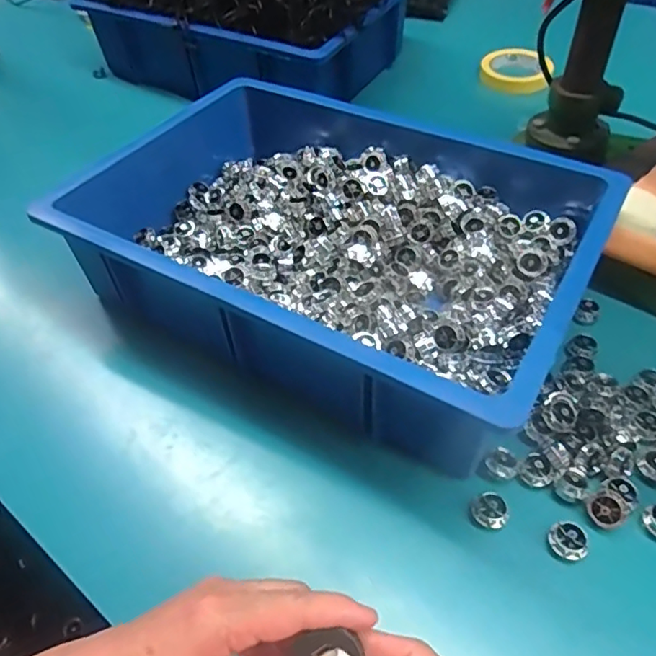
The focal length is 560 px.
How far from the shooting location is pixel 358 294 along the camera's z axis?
500 millimetres

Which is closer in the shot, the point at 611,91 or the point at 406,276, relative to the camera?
the point at 406,276

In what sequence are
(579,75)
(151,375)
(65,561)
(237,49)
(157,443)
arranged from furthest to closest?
(237,49) → (579,75) → (151,375) → (157,443) → (65,561)

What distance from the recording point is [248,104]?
66.3 cm

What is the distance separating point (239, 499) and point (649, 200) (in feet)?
1.592

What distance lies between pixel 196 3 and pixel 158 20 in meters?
0.062

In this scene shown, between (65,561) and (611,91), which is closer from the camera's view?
(65,561)

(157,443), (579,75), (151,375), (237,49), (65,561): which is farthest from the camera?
(237,49)

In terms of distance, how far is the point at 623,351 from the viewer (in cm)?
52.4

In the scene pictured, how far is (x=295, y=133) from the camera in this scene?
2.250 feet

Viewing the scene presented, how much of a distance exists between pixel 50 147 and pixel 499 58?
807mm

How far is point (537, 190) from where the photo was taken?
57.7cm

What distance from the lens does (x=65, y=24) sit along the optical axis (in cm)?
121.3

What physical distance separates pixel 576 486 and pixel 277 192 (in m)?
0.403

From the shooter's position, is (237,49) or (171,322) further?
(237,49)

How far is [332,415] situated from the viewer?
0.446m

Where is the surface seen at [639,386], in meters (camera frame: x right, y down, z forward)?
(0.263, 0.049, 0.476)

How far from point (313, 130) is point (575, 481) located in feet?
1.595

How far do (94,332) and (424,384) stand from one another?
376mm

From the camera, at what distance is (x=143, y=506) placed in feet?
1.388

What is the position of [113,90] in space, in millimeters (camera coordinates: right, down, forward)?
(-375, -415, 984)

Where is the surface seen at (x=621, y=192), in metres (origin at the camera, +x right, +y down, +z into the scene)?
(0.264, -0.122, 0.506)

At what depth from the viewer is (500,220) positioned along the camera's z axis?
558 mm
